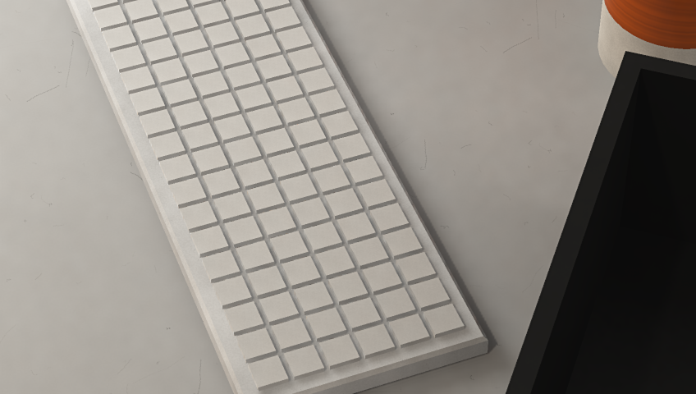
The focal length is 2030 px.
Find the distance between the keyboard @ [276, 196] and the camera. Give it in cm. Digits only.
109.7

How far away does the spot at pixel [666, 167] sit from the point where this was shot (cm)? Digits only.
105.6

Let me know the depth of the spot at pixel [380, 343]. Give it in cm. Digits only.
102.6

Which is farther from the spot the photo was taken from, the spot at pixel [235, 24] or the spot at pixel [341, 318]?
spot at pixel [235, 24]

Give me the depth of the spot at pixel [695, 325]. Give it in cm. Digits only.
105.1

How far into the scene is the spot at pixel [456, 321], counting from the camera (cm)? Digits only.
103.6

